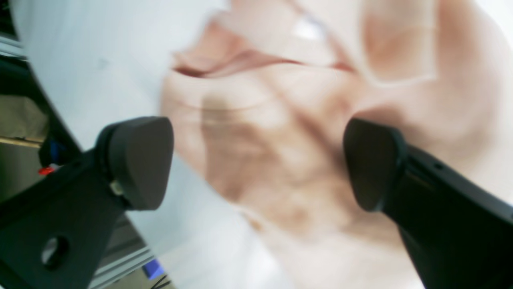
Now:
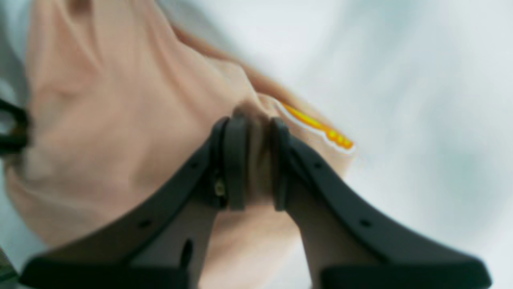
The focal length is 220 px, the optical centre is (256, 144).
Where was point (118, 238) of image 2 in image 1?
on the gripper
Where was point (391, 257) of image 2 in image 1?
on the gripper
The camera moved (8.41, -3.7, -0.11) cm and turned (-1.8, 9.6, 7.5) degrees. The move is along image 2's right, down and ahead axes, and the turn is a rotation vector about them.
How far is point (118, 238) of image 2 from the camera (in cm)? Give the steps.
Same point in image 1: it moves with the camera, so can't triangulate
Depth ≈ 5.2 cm
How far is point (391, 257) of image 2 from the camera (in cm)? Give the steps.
Same point in image 1: it moves with the camera, so can't triangulate
Depth ≈ 4.6 cm
